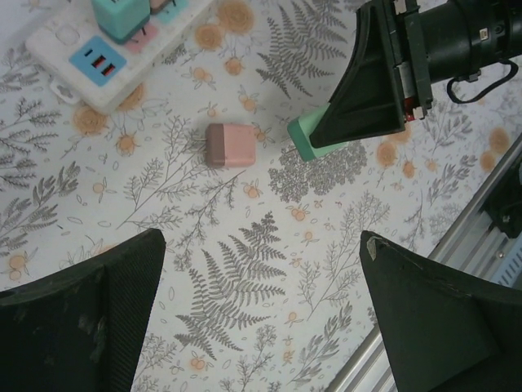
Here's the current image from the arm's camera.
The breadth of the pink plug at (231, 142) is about 2 inches.
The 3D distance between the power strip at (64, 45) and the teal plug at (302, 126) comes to 8 inches.
